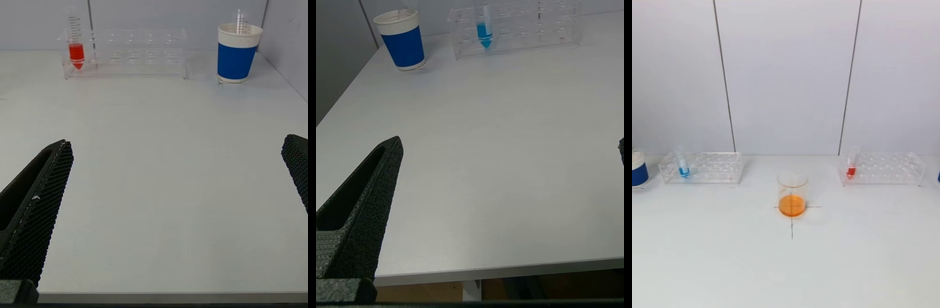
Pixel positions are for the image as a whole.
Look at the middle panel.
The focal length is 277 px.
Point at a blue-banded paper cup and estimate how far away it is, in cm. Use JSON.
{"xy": [402, 40], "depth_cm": 47.6}
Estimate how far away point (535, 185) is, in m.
0.28
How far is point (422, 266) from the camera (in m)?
0.23
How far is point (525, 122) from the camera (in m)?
0.35
